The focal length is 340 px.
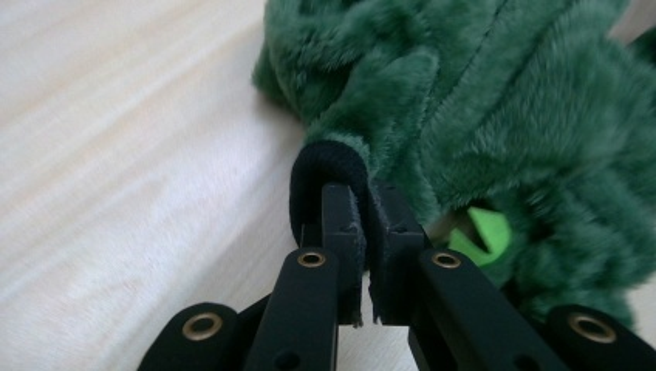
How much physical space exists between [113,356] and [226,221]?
0.06m

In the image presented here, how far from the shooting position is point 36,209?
0.12 meters

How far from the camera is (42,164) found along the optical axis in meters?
0.13

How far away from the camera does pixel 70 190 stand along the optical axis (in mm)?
124

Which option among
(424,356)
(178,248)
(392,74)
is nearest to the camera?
(424,356)

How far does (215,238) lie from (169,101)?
6.4cm

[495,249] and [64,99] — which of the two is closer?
[495,249]

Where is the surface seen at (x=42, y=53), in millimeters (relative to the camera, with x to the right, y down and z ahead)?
(-122, -57, 142)

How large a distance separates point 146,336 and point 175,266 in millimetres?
24

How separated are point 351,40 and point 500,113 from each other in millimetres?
47

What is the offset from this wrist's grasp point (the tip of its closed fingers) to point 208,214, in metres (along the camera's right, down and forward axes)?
(-0.055, 0.003, 0.015)

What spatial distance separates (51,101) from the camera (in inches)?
5.33

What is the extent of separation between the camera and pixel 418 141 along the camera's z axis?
0.337ft

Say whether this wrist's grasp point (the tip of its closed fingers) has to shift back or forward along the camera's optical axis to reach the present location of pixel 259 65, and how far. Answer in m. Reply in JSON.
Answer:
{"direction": "forward", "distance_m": 0.030}

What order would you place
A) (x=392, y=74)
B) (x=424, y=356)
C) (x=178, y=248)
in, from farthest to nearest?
(x=178, y=248) → (x=392, y=74) → (x=424, y=356)

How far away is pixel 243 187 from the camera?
0.439 feet

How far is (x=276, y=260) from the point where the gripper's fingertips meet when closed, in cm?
3.8

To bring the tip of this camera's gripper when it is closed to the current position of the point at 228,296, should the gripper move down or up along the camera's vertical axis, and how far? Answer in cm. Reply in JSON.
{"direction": "down", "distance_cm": 3.2}

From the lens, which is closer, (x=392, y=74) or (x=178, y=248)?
(x=392, y=74)

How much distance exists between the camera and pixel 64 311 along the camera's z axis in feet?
0.36

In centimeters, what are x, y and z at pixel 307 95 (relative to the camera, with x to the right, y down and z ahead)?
(-0.7, -3.0, 11.1)

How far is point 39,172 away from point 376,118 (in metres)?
0.13

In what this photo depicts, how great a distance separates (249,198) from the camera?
0.435 ft

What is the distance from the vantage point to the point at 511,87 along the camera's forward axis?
0.10 meters

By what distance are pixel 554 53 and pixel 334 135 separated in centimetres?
8.4

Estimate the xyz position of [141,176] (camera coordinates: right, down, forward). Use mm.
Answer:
(-72, -3, 129)
